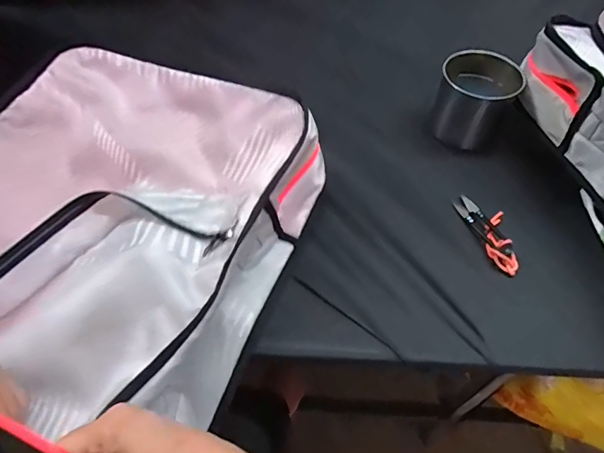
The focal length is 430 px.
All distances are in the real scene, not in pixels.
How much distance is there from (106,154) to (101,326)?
195mm

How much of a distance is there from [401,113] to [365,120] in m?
0.072

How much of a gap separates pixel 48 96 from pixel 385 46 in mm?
495

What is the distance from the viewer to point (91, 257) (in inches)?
17.26

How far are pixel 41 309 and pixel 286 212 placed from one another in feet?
0.842

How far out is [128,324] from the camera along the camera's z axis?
0.397m

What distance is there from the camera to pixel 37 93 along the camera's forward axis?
50.5 centimetres

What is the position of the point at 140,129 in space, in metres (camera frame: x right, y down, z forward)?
(-0.187, -0.113, 0.499)

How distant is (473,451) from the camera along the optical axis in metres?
1.010

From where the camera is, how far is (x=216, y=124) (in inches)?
18.95

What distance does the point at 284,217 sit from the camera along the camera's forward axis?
476mm

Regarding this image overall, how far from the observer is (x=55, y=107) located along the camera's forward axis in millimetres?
498

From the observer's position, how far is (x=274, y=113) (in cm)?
45.5

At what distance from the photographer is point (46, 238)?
16.97 inches

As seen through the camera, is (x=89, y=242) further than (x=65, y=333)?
Yes

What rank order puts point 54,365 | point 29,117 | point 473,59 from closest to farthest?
point 54,365 → point 29,117 → point 473,59

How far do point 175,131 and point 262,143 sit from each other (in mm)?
110

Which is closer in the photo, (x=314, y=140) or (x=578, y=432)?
(x=314, y=140)

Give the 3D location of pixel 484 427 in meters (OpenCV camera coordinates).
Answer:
(0.439, 0.485, 1.028)

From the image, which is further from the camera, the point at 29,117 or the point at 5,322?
the point at 29,117

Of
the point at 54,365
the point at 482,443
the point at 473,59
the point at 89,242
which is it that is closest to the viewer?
the point at 54,365

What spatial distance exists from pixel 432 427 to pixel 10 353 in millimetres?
952

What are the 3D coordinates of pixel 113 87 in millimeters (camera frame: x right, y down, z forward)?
(-224, -165, 511)
